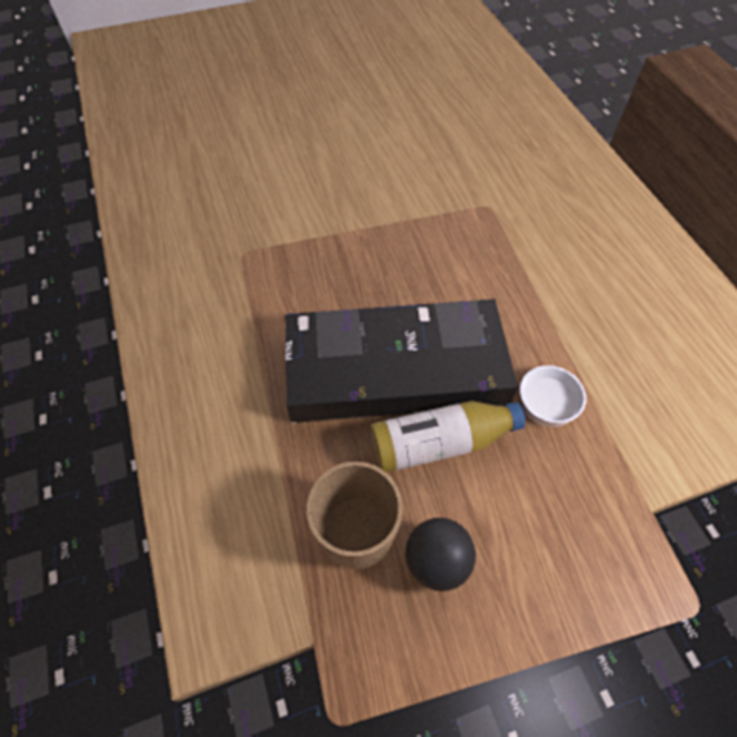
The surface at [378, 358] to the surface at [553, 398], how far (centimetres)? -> 21 cm
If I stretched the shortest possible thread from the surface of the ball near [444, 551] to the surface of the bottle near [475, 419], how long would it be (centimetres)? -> 6 cm
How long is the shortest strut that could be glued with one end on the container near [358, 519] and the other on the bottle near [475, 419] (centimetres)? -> 2 cm
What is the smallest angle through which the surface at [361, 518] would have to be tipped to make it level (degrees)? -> 0°
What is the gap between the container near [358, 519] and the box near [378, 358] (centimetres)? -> 9 cm
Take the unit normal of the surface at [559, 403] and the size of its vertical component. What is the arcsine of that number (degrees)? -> 90°
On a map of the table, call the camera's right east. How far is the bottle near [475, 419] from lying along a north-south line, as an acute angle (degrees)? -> 77°
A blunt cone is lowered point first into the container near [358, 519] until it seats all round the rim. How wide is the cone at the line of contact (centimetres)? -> 8 cm
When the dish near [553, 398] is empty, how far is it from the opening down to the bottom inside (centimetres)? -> 2 cm
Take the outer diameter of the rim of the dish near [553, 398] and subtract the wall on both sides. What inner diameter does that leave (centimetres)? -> 7 cm
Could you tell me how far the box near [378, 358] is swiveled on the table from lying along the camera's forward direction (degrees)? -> 85°
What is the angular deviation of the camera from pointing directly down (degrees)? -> 31°
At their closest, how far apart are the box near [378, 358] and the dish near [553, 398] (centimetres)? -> 1 cm
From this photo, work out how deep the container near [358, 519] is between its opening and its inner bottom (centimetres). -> 8 cm
